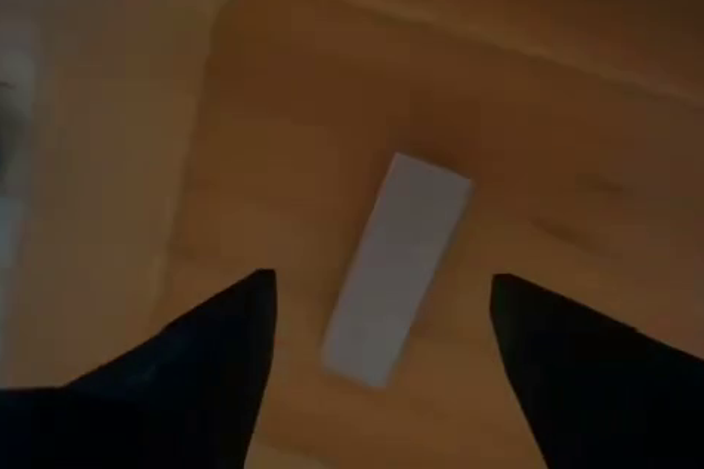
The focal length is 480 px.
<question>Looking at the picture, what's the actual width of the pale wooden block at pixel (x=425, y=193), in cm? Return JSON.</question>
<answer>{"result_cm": 2.5}</answer>
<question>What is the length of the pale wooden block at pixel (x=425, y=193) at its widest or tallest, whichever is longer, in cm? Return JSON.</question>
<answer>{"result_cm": 7.6}</answer>
